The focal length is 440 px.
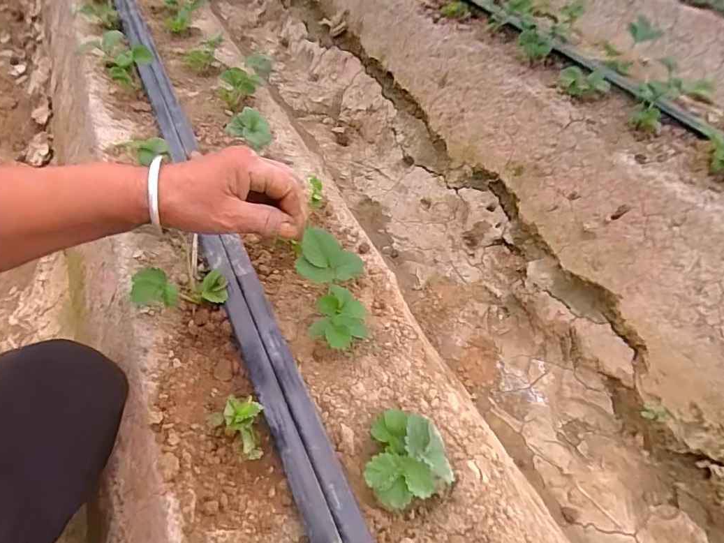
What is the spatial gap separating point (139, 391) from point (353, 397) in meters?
0.209

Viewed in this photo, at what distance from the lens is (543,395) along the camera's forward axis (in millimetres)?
800

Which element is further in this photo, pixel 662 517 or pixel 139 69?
pixel 139 69

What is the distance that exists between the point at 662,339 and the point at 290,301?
600mm

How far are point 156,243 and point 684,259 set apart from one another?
0.779 m

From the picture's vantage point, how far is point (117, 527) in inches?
15.47

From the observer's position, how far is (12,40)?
1360 mm

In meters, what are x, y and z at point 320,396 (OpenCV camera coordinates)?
(-0.042, 0.124, 0.430)

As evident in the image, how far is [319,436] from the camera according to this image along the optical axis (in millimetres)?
390

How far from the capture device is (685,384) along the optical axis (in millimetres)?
693

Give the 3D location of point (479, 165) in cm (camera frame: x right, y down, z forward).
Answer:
(25.4, -23.1, 96.8)

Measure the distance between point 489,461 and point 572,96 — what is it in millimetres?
775

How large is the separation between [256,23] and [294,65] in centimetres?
41.2

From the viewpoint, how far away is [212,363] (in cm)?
44.4

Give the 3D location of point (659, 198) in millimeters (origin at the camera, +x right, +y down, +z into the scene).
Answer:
(481, -119, 736)

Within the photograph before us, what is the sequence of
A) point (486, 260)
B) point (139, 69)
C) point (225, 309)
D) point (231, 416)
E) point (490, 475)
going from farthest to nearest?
point (486, 260)
point (139, 69)
point (225, 309)
point (490, 475)
point (231, 416)

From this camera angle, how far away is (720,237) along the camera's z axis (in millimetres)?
681

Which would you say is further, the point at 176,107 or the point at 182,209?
the point at 176,107

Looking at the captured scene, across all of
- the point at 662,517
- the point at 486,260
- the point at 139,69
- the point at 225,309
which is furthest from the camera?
the point at 486,260

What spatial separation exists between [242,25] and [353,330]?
1.595m

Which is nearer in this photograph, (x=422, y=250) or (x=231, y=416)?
(x=231, y=416)

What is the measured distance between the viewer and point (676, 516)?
688mm

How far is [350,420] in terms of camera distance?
0.422 m
